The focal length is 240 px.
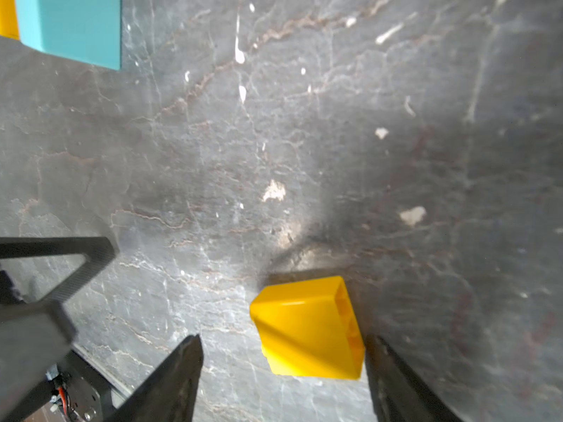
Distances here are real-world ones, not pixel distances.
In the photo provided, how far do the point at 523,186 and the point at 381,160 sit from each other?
0.038m

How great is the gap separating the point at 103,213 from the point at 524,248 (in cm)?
21.1

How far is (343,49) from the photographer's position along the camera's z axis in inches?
2.97

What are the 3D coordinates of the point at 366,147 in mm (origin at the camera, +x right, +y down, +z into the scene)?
(29, -20, 79)

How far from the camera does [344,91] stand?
78mm

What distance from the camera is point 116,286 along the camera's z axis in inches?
6.93

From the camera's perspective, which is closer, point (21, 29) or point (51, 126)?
point (21, 29)

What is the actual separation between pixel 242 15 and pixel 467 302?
122mm

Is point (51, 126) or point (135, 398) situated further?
point (51, 126)

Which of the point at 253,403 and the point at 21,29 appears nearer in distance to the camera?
the point at 21,29

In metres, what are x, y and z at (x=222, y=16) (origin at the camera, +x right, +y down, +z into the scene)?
(-0.022, -0.069, 0.091)

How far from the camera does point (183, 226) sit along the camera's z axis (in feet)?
0.422

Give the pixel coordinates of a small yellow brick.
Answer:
(307,329)

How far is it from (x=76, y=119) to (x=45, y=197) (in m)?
0.087

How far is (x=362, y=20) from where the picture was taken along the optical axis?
0.071 metres

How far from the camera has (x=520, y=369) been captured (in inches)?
2.92

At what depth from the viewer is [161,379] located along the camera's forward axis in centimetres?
7.0

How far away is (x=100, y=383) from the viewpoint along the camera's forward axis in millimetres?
223
